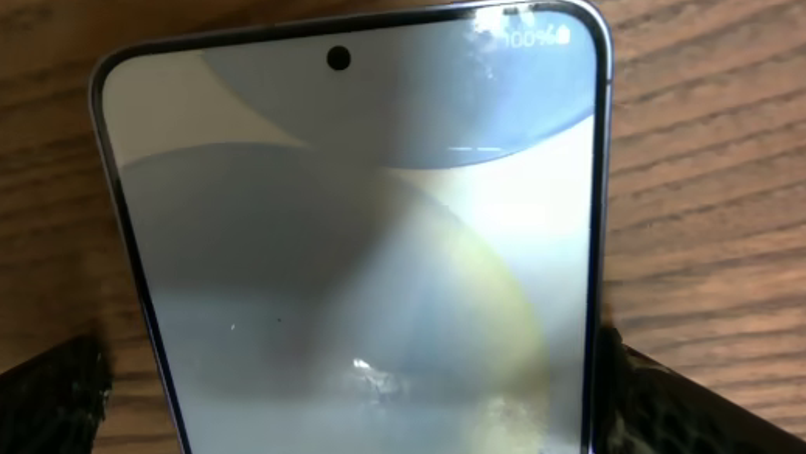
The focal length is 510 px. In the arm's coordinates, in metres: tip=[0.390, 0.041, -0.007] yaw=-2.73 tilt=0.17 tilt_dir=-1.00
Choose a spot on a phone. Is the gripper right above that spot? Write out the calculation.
Phone: at (356, 159)
Where the gripper would land: (346, 364)
Error right in the picture ≈ 0.001 m
Error up in the picture ≈ 0.041 m
Picture right, in the arm's axes = (cos(yaw), sin(yaw)) = (cos(-2.73), sin(-2.73)) = (-0.916, -0.400)
Picture up, in the arm's axes = (-sin(yaw), cos(yaw)) = (0.400, -0.916)
Move = error right × picture right + error up × picture up = 0.001 × (-0.916, -0.400) + 0.041 × (0.400, -0.916) = (0.015, -0.038) m
Goal = tip + move = (0.390, 0.041) + (0.015, -0.038) = (0.405, 0.003) m
Distance to move = √(0.015² + (-0.038)²) = 0.041 m
Lined up (within 0.02 m)? 0.041 ≥ 0.02, so no
